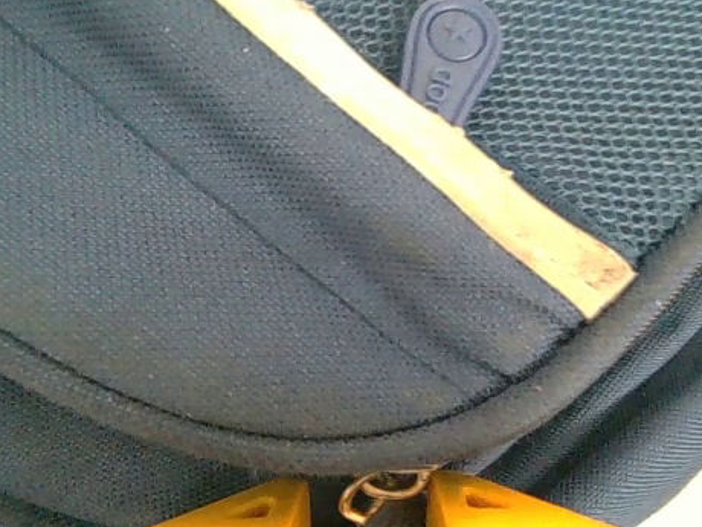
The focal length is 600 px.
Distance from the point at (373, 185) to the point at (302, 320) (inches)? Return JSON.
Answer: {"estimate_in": 0.7}
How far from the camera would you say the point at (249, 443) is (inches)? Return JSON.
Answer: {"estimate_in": 2.8}
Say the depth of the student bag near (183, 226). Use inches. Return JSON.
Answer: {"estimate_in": 2.7}
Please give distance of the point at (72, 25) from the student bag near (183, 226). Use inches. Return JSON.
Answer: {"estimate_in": 1.0}
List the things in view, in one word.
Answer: Bag
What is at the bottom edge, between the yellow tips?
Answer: A metal zipper pull
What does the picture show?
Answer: A close-up of a dark blue-green fabric bag with a pale trim strip and mesh panel, with yellow gripper fingertips at the bottom edge.
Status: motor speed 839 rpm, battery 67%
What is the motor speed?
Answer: The motor speed is 839 rpm.
